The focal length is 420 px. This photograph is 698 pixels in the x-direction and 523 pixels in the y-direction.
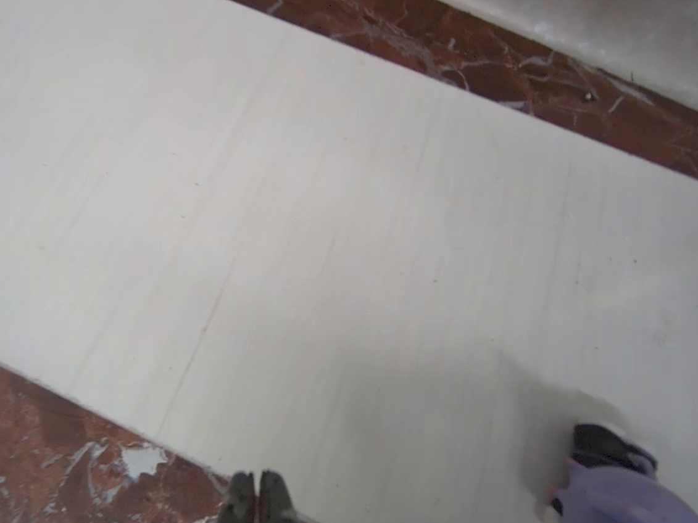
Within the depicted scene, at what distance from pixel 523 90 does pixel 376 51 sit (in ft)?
0.356

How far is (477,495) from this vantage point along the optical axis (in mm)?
164

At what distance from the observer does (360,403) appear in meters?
0.162

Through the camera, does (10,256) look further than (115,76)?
No

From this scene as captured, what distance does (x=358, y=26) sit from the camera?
12.69 inches

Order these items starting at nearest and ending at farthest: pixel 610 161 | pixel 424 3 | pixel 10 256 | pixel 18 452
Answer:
pixel 10 256, pixel 18 452, pixel 610 161, pixel 424 3

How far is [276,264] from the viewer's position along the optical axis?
6.74 inches

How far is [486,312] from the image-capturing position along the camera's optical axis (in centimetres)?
19.0

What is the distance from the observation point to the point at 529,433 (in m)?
0.177

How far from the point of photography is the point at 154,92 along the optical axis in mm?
183

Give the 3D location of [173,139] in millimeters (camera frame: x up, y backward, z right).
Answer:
(53, -178, -81)

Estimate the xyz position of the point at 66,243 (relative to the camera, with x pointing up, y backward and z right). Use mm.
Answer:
(7, -149, -114)

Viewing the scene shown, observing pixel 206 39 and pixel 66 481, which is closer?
pixel 66 481

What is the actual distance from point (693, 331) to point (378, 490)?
0.496 feet

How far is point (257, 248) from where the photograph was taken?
0.561 ft

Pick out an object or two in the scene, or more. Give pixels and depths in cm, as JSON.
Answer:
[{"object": "figurine", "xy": [623, 515], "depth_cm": 13.9}]

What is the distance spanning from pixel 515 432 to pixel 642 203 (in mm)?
126

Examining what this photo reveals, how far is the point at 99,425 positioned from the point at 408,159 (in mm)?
193
